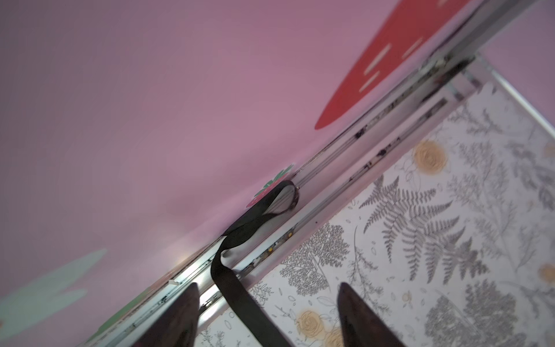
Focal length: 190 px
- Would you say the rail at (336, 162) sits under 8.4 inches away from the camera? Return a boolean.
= false
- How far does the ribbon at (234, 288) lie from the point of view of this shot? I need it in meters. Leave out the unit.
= 0.234
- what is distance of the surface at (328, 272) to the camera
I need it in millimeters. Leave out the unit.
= 233
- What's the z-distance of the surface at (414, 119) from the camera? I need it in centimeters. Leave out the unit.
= 25.4
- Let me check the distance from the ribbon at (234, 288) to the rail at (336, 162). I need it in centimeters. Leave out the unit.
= 20.7
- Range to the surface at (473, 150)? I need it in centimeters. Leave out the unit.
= 24.1
